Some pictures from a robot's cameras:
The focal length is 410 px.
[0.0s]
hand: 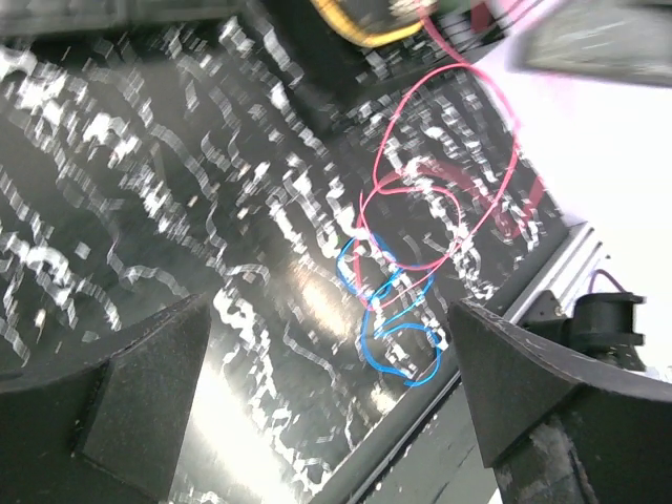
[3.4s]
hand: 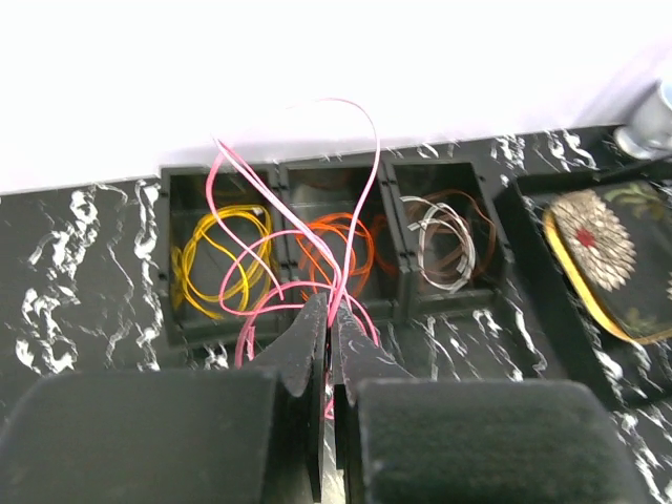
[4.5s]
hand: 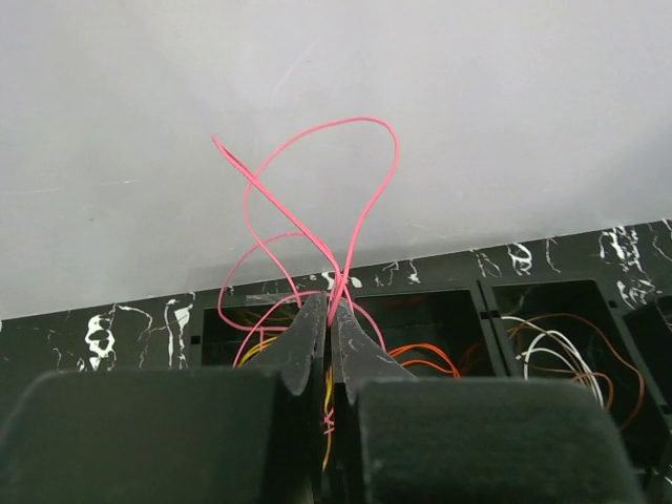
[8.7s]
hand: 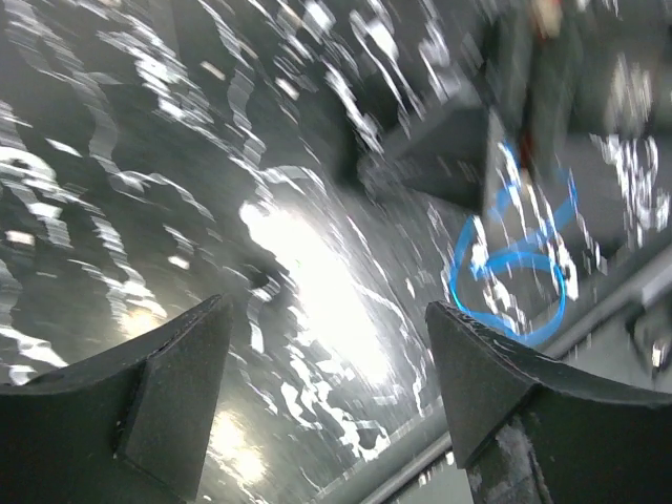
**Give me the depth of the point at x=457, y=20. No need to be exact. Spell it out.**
Thirty-one centimetres

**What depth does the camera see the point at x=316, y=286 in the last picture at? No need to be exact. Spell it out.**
Twenty-nine centimetres

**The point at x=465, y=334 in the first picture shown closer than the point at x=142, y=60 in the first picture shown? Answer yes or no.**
Yes

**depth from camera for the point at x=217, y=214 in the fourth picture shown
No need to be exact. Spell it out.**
Twenty-seven centimetres

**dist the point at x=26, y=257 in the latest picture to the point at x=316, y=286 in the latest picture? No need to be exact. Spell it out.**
Eighteen centimetres

